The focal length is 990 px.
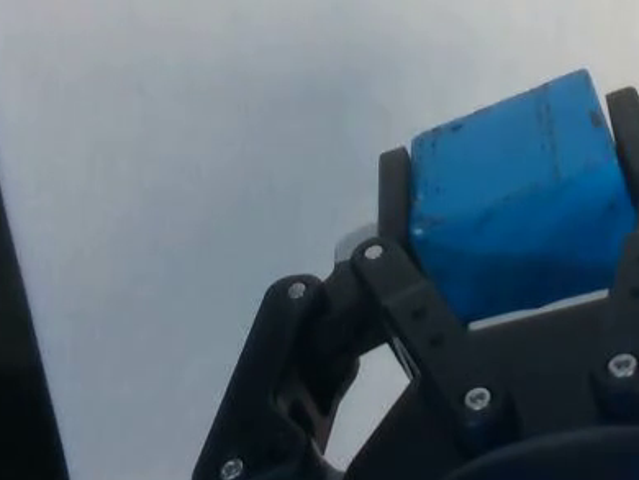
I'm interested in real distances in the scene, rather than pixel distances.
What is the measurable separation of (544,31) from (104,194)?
0.194 m

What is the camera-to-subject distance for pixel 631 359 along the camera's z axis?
130 millimetres

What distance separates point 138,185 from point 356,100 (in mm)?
102

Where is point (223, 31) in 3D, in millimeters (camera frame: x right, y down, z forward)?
(-36, -78, 389)

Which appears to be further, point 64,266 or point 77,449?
point 77,449

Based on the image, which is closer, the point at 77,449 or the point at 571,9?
the point at 571,9

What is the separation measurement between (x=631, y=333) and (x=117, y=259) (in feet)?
1.126

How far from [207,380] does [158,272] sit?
2.49 inches

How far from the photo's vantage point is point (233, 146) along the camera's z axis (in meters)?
0.414

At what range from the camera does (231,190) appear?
424 millimetres

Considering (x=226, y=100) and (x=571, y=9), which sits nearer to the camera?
(x=571, y=9)

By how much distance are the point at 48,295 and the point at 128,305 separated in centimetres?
3.7

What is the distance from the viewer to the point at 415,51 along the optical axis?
38.1 cm

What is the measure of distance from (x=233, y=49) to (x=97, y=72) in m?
0.056

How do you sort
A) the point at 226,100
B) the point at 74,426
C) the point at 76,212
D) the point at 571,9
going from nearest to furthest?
the point at 571,9 → the point at 226,100 → the point at 76,212 → the point at 74,426

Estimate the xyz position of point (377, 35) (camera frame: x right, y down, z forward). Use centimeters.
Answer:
(2.2, -7.7, 38.0)

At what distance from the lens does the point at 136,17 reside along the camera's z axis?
15.39 inches

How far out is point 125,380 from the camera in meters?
0.488

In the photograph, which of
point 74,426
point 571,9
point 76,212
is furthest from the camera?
point 74,426

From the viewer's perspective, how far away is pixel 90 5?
391mm

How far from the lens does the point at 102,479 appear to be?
1.729ft

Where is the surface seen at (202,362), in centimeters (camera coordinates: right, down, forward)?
(-5.6, 5.9, 47.7)

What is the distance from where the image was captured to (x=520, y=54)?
0.376 m
